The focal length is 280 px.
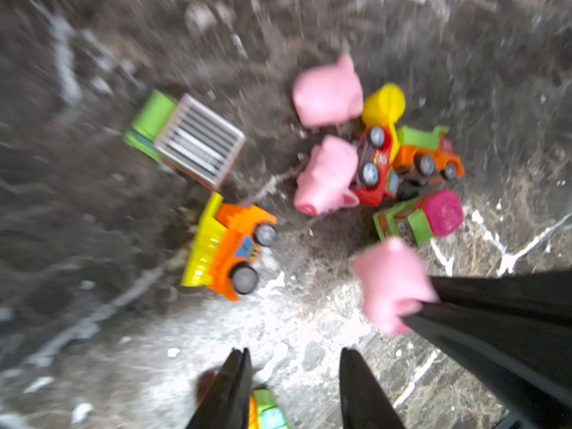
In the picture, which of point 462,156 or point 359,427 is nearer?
point 359,427

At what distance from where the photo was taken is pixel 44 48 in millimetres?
135

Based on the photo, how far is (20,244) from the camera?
0.134 m

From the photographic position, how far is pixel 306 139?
0.585 ft

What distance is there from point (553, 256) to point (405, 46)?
23.3cm

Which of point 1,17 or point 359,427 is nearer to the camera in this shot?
point 359,427

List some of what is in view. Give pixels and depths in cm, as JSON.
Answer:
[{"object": "green car", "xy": [271, 424], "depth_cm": 14.7}]

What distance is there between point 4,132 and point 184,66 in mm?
87

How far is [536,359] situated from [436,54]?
210mm

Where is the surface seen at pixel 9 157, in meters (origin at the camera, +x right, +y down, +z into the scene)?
(-0.127, -0.025, 0.132)

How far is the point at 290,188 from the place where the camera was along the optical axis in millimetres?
175

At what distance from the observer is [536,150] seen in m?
0.250

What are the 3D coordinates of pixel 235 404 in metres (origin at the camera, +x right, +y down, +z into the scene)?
(-0.013, 0.046, 0.075)

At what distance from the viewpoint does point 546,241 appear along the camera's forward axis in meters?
0.255

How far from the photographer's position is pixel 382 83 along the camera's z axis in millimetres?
196

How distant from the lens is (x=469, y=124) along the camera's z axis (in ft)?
0.732

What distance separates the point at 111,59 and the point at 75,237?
8.6 cm

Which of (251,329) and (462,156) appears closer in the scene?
(251,329)
